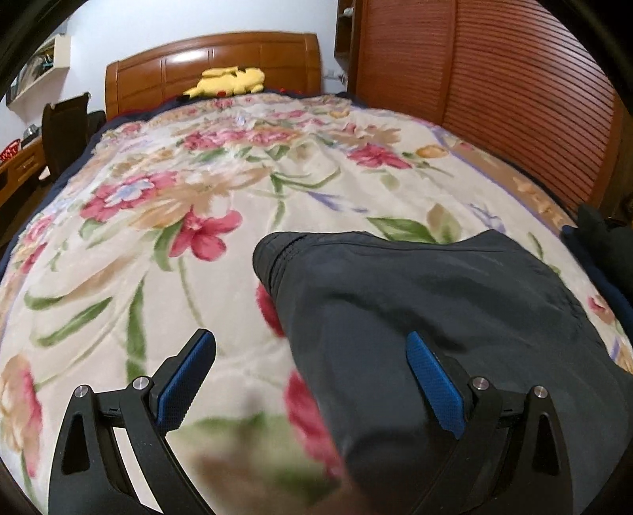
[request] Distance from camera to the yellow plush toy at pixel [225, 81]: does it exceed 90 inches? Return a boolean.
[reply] false
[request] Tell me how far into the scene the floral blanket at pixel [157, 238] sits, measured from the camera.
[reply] 10.1 inches
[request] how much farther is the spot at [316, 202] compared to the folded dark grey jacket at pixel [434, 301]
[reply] 7.3 inches
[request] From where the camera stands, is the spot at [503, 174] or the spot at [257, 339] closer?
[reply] the spot at [257, 339]
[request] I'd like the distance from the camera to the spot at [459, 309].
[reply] 4.9 inches
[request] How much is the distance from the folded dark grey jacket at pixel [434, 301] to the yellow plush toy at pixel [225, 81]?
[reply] 54.9 inches
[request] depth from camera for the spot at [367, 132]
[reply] 23.0 inches
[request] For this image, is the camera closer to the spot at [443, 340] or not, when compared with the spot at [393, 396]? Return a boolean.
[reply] false
